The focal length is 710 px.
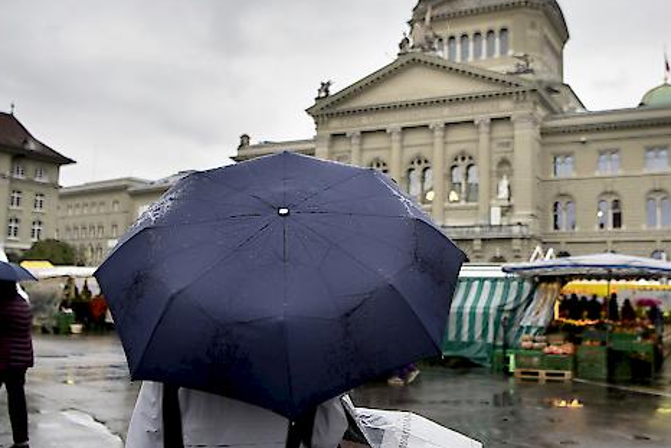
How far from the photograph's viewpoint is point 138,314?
286cm

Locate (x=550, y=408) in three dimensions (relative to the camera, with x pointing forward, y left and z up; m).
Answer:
(10.90, -3.35, -2.87)

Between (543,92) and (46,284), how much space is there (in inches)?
1363

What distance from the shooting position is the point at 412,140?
5271 cm

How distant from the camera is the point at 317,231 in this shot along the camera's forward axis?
9.62 ft

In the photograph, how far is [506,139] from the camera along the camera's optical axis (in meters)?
49.2

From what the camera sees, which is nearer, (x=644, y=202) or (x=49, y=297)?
(x=49, y=297)

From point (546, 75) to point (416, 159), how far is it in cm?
1393

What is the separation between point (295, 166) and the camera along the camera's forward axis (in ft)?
10.9

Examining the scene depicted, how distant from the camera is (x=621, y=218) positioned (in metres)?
48.3

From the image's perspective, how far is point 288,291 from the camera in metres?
2.72

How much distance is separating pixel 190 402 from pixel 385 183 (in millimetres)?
1323

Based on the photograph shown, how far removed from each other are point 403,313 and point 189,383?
0.86m

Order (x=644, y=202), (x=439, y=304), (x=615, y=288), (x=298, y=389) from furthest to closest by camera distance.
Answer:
(x=644, y=202) → (x=615, y=288) → (x=439, y=304) → (x=298, y=389)

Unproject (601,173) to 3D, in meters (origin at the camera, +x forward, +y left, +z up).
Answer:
(49.05, -18.77, 3.56)

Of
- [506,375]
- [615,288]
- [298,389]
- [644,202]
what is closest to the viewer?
[298,389]

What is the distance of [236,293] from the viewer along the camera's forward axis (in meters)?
2.74

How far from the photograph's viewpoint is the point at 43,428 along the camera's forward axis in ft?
29.4

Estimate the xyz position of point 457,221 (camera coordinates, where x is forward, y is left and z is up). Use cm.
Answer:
(5031, -870, 21)

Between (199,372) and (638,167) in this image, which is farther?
(638,167)

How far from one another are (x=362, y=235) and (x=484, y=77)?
48529 millimetres

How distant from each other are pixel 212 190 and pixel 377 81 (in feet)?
168

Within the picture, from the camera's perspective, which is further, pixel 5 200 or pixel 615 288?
pixel 5 200
